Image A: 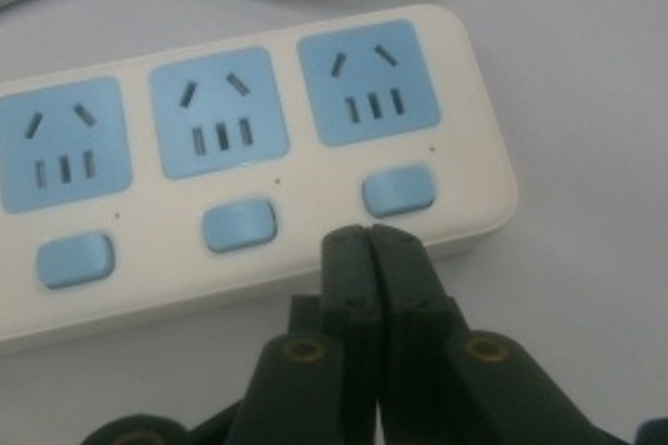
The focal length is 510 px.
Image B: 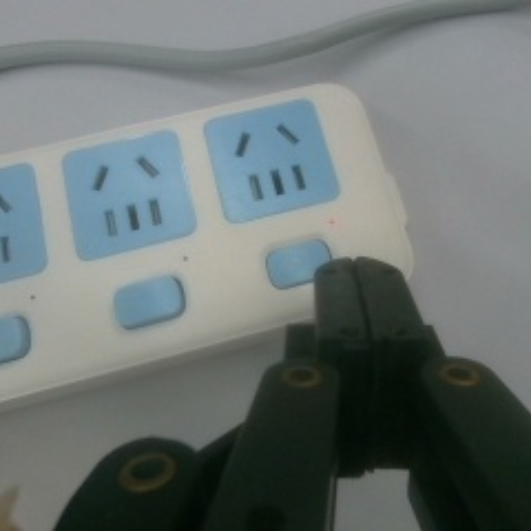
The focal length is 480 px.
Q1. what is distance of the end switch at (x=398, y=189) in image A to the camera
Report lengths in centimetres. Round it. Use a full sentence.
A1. The distance from the camera to the end switch at (x=398, y=189) in image A is 13 cm.

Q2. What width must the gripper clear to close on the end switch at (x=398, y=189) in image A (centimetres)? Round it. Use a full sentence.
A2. From the image, the width of the end switch at (x=398, y=189) in image A is estimated at 1 cm.

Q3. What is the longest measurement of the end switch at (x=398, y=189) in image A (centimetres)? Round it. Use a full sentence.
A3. End to end, the end switch at (x=398, y=189) in image A spans about 2 cm.

